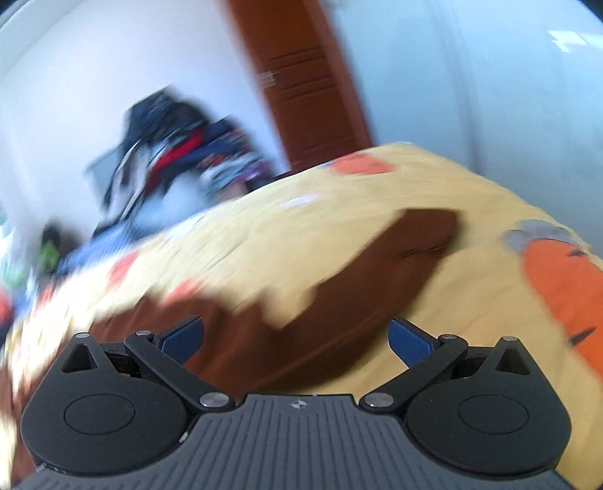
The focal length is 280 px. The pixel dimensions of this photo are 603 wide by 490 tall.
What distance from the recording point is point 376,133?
1264 millimetres

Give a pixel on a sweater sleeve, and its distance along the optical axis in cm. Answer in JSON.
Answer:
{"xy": [381, 271], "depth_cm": 26.6}

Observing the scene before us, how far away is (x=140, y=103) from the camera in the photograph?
5.740 ft

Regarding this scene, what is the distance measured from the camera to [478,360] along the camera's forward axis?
72 millimetres

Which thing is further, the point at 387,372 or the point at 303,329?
the point at 303,329

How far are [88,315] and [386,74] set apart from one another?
1.219 metres

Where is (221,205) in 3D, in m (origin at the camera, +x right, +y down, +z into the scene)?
(-0.183, -0.109, 0.643)

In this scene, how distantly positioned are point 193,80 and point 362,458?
2535 mm

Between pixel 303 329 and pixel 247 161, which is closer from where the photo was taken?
pixel 303 329

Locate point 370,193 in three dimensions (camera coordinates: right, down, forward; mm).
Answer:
(116, -94, 431)

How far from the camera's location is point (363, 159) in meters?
0.571

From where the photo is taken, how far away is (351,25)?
0.906 m

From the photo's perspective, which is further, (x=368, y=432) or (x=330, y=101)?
(x=330, y=101)

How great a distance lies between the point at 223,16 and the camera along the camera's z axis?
5.549 ft

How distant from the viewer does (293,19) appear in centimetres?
178.0

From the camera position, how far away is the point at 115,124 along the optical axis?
191.2 cm

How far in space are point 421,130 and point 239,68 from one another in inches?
70.51

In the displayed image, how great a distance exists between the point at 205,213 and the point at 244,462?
656 mm
